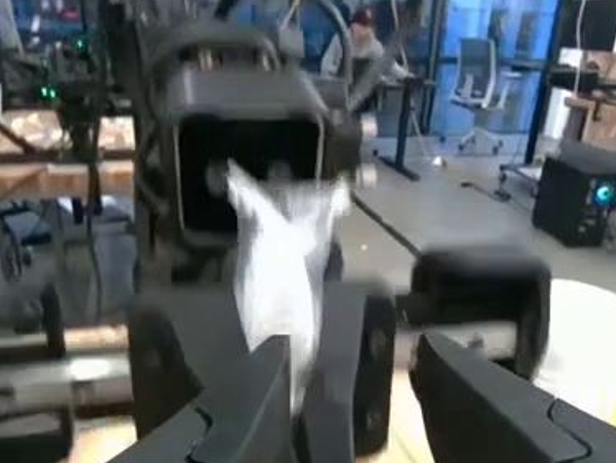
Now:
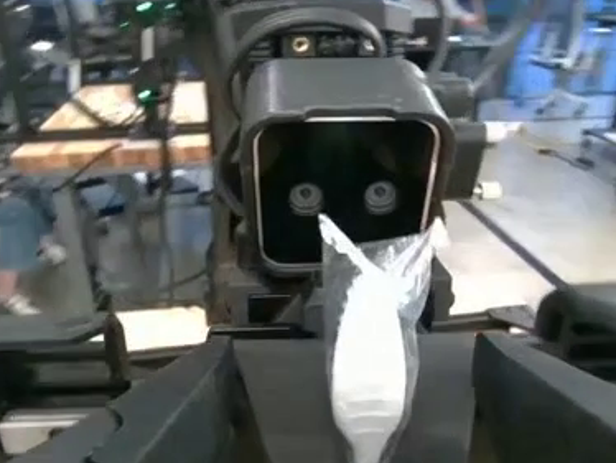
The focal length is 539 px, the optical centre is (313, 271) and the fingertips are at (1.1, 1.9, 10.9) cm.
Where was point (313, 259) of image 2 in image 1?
[227, 228]
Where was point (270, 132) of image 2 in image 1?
[185, 128]
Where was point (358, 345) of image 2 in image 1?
[266, 276]
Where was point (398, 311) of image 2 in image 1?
[304, 256]
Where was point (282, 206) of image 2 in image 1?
[199, 186]
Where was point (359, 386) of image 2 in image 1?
[274, 310]
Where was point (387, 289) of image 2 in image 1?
[289, 238]
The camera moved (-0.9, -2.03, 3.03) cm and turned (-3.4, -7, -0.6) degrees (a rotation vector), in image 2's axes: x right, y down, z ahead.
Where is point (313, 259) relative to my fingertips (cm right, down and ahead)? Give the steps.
In image 1: (227, 228)
Lens distortion: small
Without the rotation = (227, 228) rotated by (3.4, 7, 0.6) degrees = (294, 196)
Shift in y = 196 - 259 = -63 px
Pixels from centre = 196 - 271 = -75 px
Depth = (focal length * move down - pixels from centre * move ahead) / shift = (539 * (-2.03) - (-75) * 3.03) / (-63) = (-1094.17 - (-227.25)) / (-63) = -866.92 / (-63) = 13.8 cm
Right of the camera = (x - centre x) * depth / focal length = (313 - 313) * 13.8 / 539 = 0.0 cm
Down from the camera = (y - centre y) * depth / focal length = (259 - 271) * 13.8 / 539 = -0.3 cm
From the fingertips = (right, down, depth) - fingertips = (0.0, -0.3, 13.8) - (1.1, 1.9, 10.9) = (-1.1, -2.2, 2.9) cm
Between the fingers? no
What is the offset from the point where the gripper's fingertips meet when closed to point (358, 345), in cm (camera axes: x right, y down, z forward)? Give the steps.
In image 1: (266, 276)
Lens distortion: small
Without the rotation = (266, 276) rotated by (3.4, 7, 0.6) degrees = (332, 244)
Shift in y = 244 - 345 = -101 px
Pixels from centre = 244 - 271 = -27 px
Depth = (focal length * move down - pixels from centre * move ahead) / shift = (539 * (-2.03) - (-27) * 3.03) / (-101) = (-1094.17 - (-81.81)) / (-101) = -1012.36 / (-101) = 10.0 cm
Right of the camera = (x - centre x) * depth / focal length = (358 - 313) * 10.0 / 539 = 0.8 cm
Down from the camera = (y - centre y) * depth / focal length = (345 - 271) * 10.0 / 539 = 1.4 cm
From the fingertips = (right, down, depth) - fingertips = (0.8, 1.4, 10.0) - (1.1, 1.9, 10.9) = (-0.3, -0.5, -0.9) cm
Between the fingers? yes
